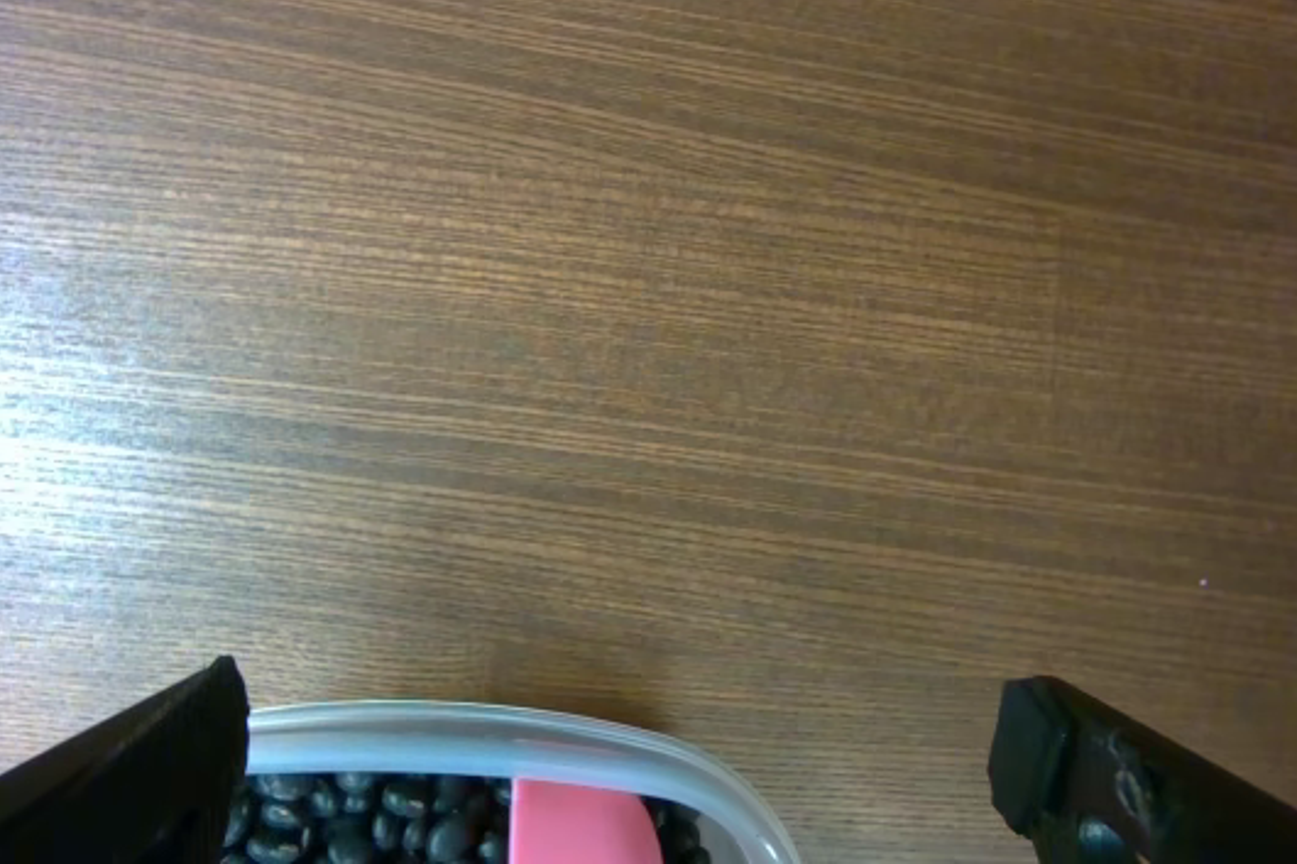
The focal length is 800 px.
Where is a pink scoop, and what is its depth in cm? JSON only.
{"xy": [578, 826], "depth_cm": 17.2}
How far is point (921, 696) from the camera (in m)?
0.244
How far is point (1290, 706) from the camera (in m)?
0.251
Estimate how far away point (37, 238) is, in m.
0.238
